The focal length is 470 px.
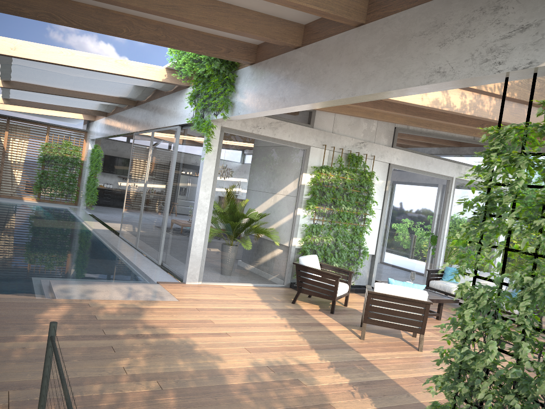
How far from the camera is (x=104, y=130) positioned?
16.1m

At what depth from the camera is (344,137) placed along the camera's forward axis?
9.05m

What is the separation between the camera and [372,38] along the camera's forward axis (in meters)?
4.37

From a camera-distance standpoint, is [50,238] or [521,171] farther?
[50,238]

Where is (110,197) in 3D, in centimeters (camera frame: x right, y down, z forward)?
(-723, -30, 2114)

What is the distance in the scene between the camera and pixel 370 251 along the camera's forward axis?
31.8ft

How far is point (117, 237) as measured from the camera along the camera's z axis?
1214cm

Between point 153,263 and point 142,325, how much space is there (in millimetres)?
4031

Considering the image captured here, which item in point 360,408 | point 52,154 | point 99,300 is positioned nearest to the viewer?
point 360,408

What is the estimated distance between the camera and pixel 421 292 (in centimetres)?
589

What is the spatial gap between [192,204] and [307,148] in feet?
7.66

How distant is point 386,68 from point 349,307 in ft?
15.5

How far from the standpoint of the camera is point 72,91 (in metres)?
11.7

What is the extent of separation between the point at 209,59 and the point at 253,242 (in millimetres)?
3213

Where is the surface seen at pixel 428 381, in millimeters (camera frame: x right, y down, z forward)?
(1142, 1294, 3463)

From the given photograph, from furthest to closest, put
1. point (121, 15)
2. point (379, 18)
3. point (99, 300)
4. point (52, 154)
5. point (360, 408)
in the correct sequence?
point (52, 154) > point (99, 300) > point (121, 15) > point (379, 18) > point (360, 408)

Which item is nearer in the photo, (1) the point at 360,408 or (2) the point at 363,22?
(1) the point at 360,408

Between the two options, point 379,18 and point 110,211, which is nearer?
point 379,18

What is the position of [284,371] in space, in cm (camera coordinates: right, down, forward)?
(12, 161, 455)

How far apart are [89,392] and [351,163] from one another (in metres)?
6.62

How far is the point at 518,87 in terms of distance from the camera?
588 centimetres

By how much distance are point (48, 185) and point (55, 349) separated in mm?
18460

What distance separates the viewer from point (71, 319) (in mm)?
5139
